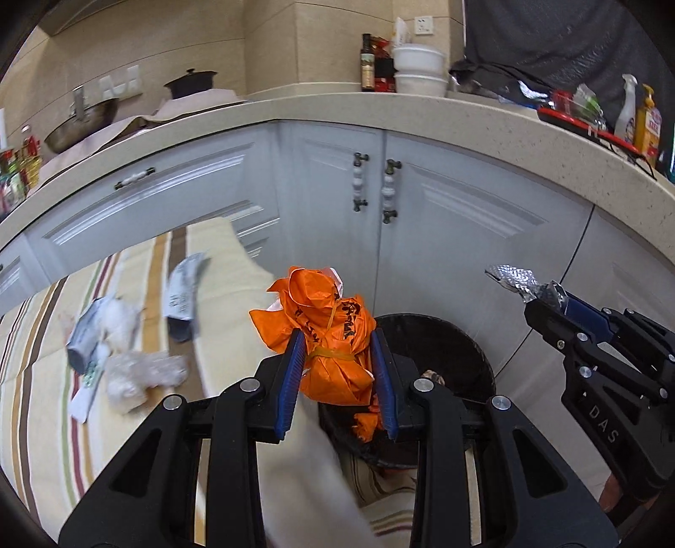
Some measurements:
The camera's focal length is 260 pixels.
What's the distance from my viewpoint to the black trash bin at (464, 350)?
The camera is separated from the black trash bin at (464, 350) by 15.7 in.
How far back from the tied orange plastic bag at (327, 337) is the countertop at (379, 105) along the optical axis?
Depth-wise, the countertop at (379, 105) exceeds the tied orange plastic bag at (327, 337) by 8.8 in.
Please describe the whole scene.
The scene is a kitchen with pale cabinets beneath a light countertop that holds cookware, bottles and other items. In the foreground, a black gripper grasps a crumpled orange bag over a dark bin, while a second black gripper on the right holds a crinkled silvery item. To the left, crumpled wrappers and pieces of clear plastic lie on a table covered with a striped cloth.
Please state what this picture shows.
A black gripper holds a crumpled orange bag above a black bin in a kitchen, beside a table covered with a striped cloth.
